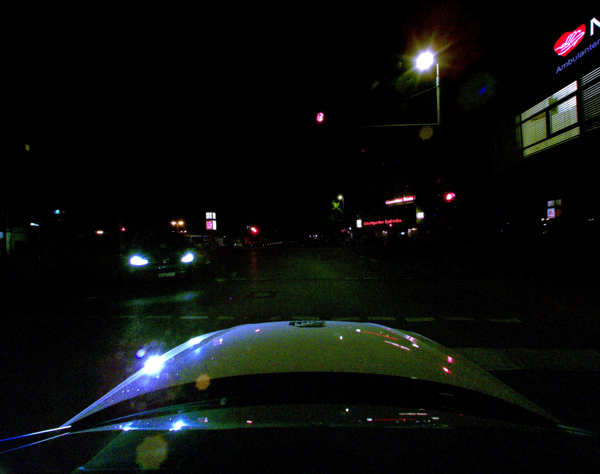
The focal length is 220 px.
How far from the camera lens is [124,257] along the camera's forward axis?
21944 mm

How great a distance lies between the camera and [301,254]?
21017 millimetres

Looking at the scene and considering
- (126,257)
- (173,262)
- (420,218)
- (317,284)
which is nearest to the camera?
(317,284)

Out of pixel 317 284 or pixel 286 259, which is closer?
pixel 317 284

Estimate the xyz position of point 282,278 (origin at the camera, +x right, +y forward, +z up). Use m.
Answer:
(-0.81, 8.55, -1.59)

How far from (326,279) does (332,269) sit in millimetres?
2762

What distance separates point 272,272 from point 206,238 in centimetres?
5167

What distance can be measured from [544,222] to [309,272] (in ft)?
49.1

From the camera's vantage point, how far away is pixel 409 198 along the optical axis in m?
33.4

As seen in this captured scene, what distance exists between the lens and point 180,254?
26.7ft

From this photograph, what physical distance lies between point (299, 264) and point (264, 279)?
4.68m

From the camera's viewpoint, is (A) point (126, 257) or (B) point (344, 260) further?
(A) point (126, 257)

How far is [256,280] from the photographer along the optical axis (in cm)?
808

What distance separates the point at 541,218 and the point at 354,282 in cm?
1441

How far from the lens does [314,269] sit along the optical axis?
10.7 meters

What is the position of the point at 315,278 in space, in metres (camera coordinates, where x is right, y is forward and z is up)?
(0.41, 8.32, -1.56)

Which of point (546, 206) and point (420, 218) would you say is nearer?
point (546, 206)

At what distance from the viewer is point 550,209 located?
13389mm

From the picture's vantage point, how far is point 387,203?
119 feet

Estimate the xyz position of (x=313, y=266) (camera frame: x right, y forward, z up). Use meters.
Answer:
(0.50, 11.94, -1.59)

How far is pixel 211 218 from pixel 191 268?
23.6 metres

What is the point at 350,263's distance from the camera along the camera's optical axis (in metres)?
13.1

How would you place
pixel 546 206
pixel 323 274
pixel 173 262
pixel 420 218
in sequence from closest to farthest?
1. pixel 173 262
2. pixel 323 274
3. pixel 546 206
4. pixel 420 218
